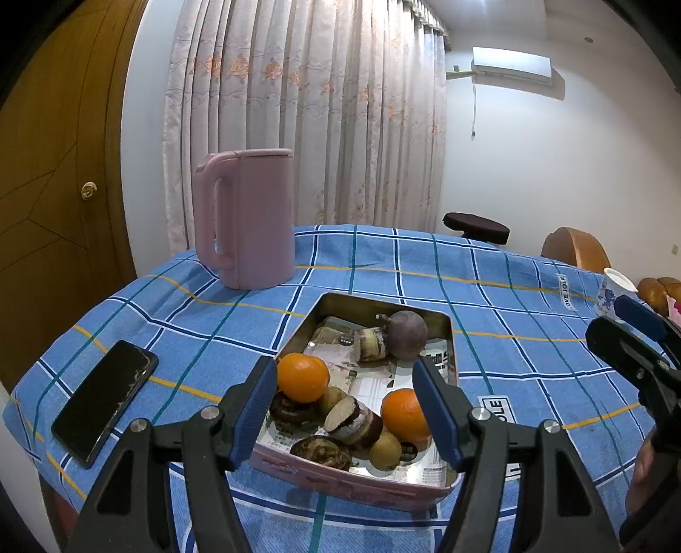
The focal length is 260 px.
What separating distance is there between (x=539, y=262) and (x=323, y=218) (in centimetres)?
113.4

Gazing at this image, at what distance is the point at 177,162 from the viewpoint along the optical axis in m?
0.649

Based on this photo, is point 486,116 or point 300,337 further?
point 486,116

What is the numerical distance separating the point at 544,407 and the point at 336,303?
0.269 meters

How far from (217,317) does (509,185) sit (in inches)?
106.51

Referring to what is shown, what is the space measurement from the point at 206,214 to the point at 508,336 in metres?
0.433

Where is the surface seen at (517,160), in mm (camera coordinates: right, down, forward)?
(1683, -1282, 1863)

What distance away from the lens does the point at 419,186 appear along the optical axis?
207.1 centimetres

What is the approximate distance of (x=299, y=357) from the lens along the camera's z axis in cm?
19.0

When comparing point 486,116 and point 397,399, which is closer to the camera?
point 397,399

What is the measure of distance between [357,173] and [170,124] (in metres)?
1.044

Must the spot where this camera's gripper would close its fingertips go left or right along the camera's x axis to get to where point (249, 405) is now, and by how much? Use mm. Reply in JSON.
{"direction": "left", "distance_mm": 31}

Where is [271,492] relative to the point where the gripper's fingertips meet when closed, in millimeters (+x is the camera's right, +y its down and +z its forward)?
(-48, 101, 4)

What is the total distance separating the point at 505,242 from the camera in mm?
1891

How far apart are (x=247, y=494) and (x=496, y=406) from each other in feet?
0.752

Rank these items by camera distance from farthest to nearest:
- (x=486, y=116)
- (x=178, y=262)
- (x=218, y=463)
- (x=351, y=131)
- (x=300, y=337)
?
(x=486, y=116) → (x=351, y=131) → (x=178, y=262) → (x=300, y=337) → (x=218, y=463)

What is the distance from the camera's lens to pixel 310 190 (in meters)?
1.251

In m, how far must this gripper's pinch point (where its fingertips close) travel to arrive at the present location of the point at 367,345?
0.123

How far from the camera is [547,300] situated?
40.5cm

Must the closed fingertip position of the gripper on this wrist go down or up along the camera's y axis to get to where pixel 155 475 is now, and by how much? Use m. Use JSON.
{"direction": "down", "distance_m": 0.017}

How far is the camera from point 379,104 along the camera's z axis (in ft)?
4.240

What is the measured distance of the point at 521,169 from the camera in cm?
188.2

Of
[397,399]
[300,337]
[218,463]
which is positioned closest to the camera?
[218,463]

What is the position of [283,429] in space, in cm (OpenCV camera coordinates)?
(-4.6, 10.6, 18.1)

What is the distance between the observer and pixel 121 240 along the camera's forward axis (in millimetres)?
680

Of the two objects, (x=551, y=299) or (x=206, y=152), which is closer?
(x=551, y=299)

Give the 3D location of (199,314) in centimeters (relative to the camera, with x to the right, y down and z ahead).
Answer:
(-19.1, 2.9, 31.3)
